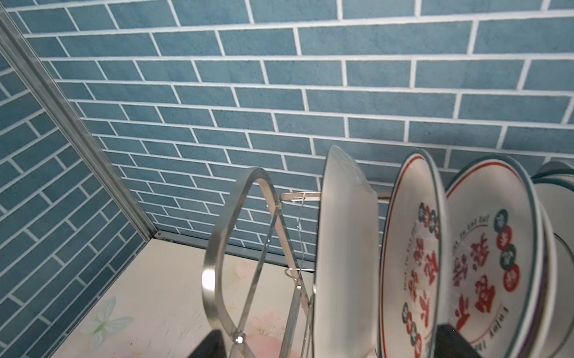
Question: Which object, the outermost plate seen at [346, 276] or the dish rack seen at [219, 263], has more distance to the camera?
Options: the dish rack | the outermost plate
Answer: the dish rack

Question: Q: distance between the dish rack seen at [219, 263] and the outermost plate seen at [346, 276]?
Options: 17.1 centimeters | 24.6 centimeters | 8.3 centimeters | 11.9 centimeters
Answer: 11.9 centimeters

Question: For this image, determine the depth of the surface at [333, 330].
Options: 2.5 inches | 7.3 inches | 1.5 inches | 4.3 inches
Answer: 7.3 inches

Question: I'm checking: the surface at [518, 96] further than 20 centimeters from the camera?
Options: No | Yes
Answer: Yes

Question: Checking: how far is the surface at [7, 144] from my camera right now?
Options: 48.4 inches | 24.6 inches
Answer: 24.6 inches

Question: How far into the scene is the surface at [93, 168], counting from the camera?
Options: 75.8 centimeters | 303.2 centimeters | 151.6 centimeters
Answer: 75.8 centimeters

